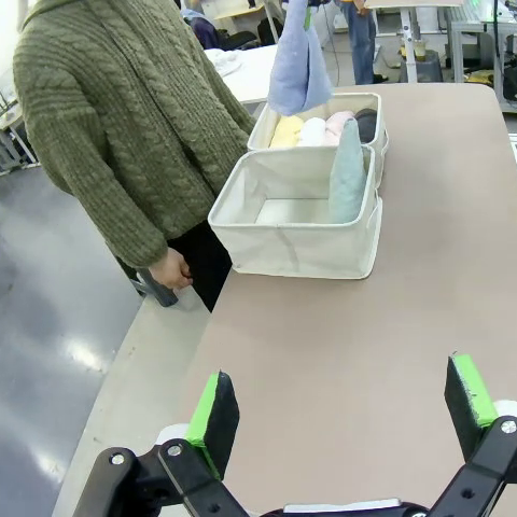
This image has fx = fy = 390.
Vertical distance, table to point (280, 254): 2.5 in
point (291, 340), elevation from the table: 0.0 in
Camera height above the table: 22.4 in
